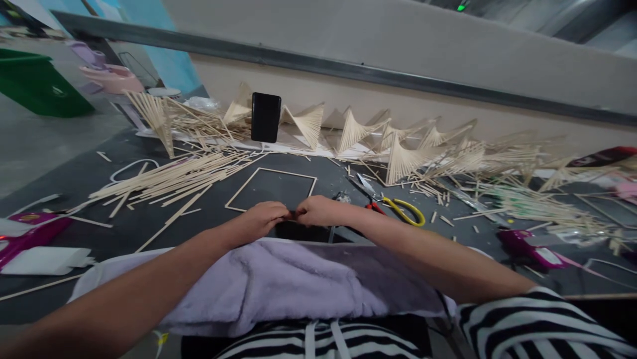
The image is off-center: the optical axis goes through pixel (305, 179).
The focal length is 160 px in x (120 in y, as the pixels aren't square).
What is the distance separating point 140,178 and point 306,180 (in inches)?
14.41

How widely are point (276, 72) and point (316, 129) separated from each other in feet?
0.745

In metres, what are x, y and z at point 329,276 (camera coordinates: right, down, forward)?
(0.039, 0.210, 0.256)

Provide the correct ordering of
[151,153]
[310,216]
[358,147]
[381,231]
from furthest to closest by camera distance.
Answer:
[358,147] > [151,153] > [310,216] > [381,231]

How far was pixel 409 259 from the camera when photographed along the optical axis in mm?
213

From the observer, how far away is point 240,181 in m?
0.389

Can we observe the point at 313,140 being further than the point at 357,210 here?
Yes

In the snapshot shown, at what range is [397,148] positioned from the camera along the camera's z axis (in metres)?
0.434

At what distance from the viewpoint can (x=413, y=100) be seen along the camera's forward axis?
0.517 metres

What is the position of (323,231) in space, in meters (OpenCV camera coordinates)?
(0.037, 0.142, 0.324)

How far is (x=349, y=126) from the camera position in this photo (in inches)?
19.93

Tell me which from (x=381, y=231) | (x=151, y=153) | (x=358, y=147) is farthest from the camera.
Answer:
(x=358, y=147)

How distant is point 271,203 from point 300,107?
431 millimetres

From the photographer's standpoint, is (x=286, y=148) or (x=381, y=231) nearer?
(x=381, y=231)

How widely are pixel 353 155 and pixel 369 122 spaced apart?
0.618ft

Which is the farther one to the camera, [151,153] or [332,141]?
[332,141]

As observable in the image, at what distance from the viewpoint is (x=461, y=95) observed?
18.44 inches

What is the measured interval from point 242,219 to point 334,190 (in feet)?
0.805

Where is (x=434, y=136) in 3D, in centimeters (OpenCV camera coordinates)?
(46.7, -20.5, 57.3)

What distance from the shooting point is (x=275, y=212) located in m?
0.279

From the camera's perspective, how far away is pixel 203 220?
0.308 m

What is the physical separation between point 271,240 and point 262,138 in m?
0.365

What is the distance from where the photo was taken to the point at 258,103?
420mm
